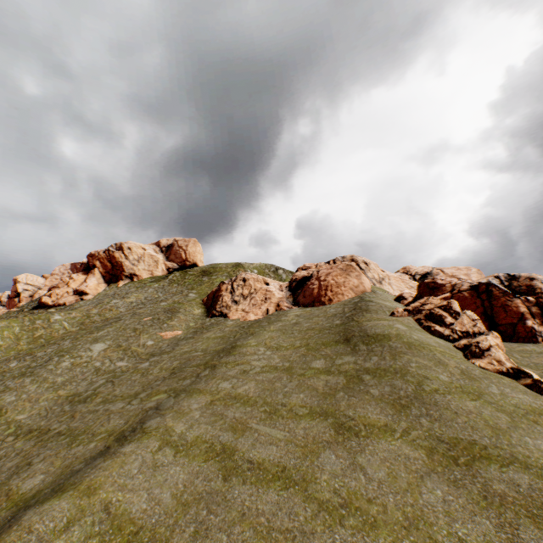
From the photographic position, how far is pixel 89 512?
7781 millimetres

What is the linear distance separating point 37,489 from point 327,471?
10.6m

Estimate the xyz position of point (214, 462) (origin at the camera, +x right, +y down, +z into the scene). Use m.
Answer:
(-2.00, 6.67, 9.47)

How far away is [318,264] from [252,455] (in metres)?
51.6

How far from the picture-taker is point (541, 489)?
24.5ft

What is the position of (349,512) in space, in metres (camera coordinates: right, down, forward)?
(2.11, 6.55, 7.39)

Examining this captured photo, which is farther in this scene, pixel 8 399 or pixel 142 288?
pixel 142 288

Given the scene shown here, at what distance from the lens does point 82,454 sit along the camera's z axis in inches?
453

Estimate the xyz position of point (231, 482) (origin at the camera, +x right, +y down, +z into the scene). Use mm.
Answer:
(-1277, 6680, 8602)

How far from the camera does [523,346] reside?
61.3 ft

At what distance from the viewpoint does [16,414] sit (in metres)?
17.7

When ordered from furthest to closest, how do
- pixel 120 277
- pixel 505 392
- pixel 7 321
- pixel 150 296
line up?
pixel 120 277 → pixel 150 296 → pixel 7 321 → pixel 505 392

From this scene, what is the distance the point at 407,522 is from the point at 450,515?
1.17 m

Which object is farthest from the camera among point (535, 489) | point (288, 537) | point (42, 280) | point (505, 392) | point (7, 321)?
point (42, 280)

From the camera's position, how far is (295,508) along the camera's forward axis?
7.54 meters

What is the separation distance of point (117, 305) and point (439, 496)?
47.8 meters

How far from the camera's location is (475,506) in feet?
24.0

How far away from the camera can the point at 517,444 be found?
9.05 m

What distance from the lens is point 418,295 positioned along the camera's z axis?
90.4 ft

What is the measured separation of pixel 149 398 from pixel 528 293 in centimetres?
2856

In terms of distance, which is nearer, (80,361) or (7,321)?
(80,361)

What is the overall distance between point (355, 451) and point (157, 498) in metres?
6.53

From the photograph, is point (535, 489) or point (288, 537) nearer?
point (288, 537)
